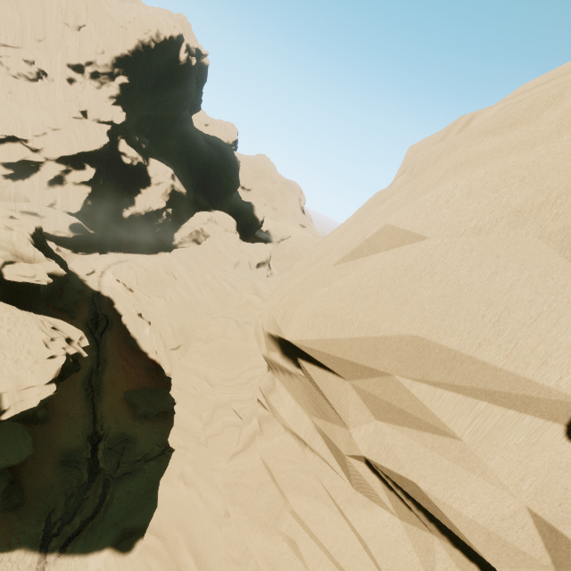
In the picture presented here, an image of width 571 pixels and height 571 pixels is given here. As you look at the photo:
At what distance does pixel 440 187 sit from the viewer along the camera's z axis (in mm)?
3396

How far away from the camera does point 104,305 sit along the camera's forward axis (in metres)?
43.9

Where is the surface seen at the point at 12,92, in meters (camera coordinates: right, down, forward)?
(-48.97, -34.59, 51.12)

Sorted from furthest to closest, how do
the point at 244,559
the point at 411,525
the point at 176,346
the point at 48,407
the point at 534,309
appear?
the point at 176,346, the point at 48,407, the point at 244,559, the point at 411,525, the point at 534,309

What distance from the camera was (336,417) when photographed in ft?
14.8

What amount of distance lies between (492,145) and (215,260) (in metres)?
48.5

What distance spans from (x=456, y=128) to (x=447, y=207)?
258 centimetres

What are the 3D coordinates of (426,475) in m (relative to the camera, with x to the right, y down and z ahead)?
(1.49, 2.02, 3.04)

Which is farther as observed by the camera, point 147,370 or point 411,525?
point 147,370

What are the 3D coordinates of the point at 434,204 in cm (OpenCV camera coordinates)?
(176, -95, 337)

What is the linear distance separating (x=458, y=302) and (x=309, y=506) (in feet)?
14.5

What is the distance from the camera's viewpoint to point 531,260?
8.31ft

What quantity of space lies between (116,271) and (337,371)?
5170 cm

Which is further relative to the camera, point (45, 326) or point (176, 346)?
point (176, 346)

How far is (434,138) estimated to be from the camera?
18.1ft

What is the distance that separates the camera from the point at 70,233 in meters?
49.1

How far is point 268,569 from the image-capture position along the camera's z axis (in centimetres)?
547

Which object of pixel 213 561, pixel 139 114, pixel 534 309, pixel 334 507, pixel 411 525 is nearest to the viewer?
pixel 534 309

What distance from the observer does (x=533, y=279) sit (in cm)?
246

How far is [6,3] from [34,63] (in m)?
14.3

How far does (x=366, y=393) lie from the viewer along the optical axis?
382 cm

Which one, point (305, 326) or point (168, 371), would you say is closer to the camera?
point (305, 326)

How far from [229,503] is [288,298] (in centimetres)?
511
